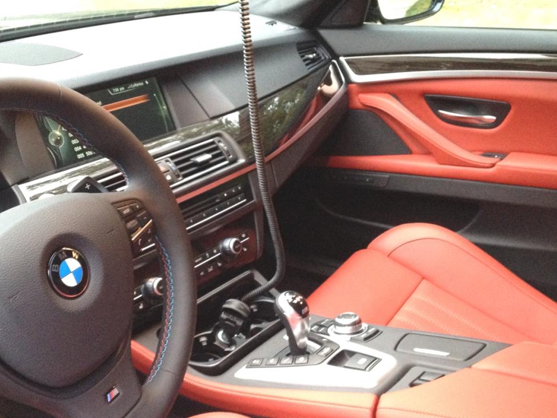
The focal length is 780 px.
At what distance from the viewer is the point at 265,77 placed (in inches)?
93.5

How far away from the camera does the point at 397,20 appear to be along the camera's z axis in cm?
273

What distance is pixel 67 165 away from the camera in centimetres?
165

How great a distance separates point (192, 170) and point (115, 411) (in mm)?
945

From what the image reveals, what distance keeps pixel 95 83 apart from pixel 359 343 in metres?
0.84

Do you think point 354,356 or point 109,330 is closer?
point 109,330

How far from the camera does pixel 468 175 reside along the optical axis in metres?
2.55

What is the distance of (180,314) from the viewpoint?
3.83 feet

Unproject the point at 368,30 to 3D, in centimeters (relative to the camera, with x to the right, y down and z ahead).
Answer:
(31, -62, 271)

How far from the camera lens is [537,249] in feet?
8.23

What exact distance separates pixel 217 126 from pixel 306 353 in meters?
0.75

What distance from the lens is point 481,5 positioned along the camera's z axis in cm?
249

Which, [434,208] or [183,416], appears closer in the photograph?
[183,416]

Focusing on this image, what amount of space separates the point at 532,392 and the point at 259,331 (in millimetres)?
767

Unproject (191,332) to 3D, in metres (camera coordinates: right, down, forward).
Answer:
(-0.13, 0.19, 1.18)

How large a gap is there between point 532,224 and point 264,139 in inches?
36.2

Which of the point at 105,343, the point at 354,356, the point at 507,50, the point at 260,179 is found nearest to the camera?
the point at 105,343

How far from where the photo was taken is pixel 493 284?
75.5 inches

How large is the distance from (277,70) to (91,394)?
1596 millimetres

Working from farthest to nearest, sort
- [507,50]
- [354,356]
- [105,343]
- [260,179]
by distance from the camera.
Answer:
[507,50] → [260,179] → [354,356] → [105,343]

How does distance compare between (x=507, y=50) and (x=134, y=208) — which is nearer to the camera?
(x=134, y=208)

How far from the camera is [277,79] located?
2419mm

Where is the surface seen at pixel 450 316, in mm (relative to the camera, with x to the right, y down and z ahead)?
(403, 253, 1855)
